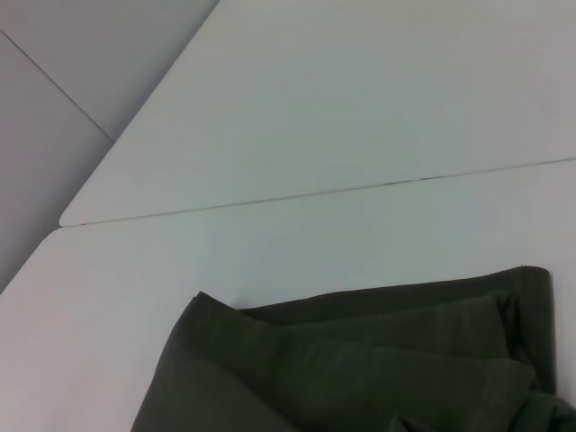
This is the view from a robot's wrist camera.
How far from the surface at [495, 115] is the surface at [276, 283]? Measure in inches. 8.2 in
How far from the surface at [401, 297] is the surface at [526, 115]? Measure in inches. 6.5 in
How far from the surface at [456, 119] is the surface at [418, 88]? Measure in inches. 2.9 in
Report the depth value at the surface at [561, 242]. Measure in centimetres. 30.7 cm
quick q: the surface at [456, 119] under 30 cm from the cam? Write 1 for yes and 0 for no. 0
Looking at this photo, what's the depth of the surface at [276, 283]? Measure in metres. 0.427 m
